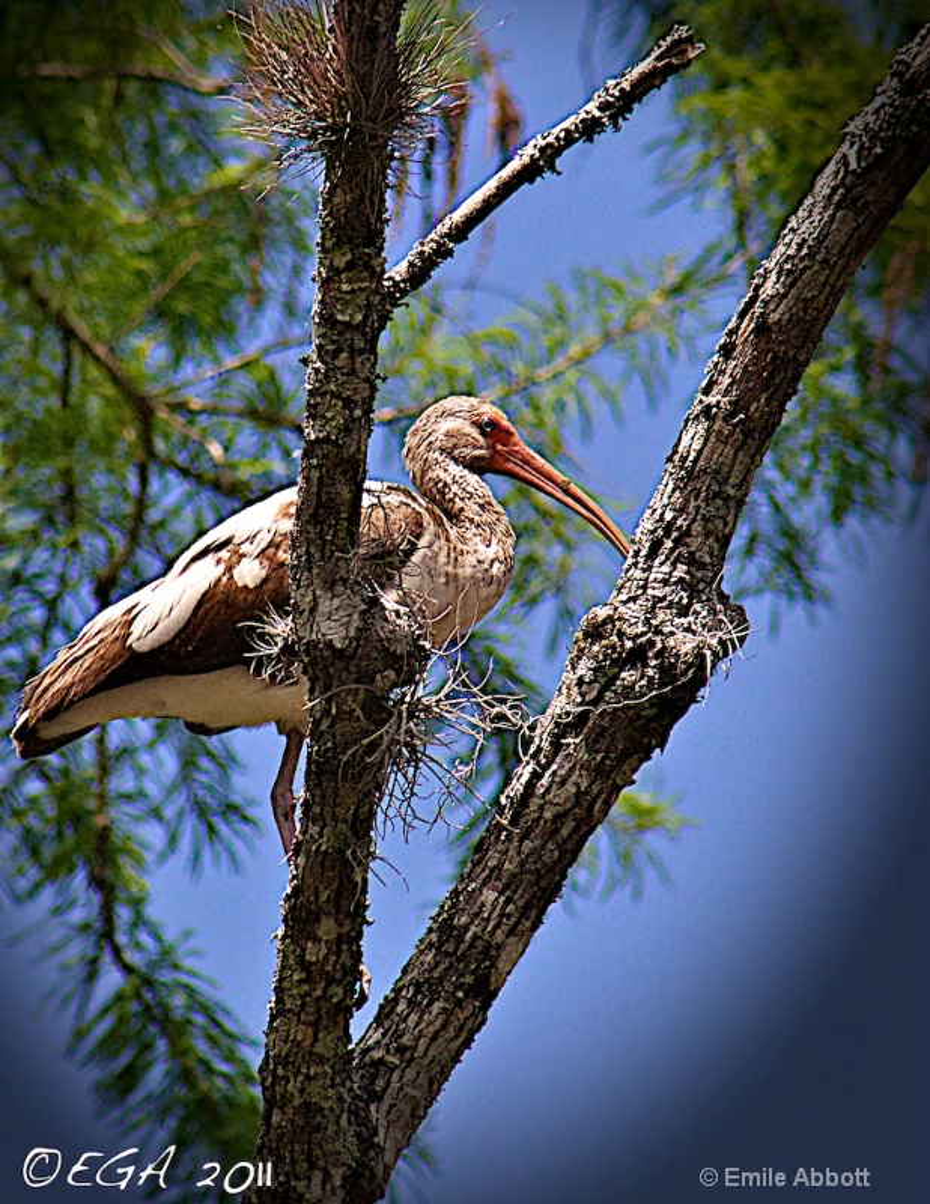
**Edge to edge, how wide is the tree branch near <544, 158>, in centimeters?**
2.6 centimeters

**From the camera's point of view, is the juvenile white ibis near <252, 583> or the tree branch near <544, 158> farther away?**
the juvenile white ibis

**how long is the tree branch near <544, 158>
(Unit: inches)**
11.2 inches

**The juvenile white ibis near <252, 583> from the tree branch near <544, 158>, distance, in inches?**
18.8 inches

